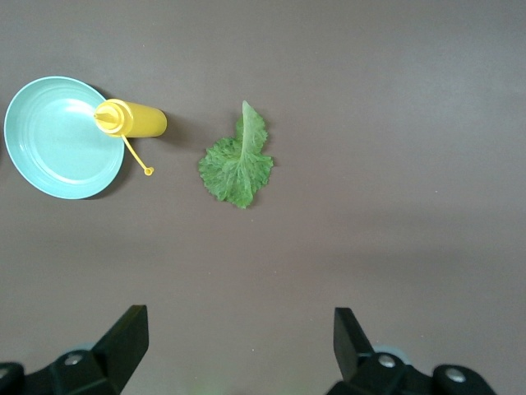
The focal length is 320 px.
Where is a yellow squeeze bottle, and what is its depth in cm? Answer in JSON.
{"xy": [119, 118], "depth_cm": 38.7}
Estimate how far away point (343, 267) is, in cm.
57.9
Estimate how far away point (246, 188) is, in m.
0.543
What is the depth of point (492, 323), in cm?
59.5
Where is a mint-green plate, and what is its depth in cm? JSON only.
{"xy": [59, 150], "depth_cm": 54.3}
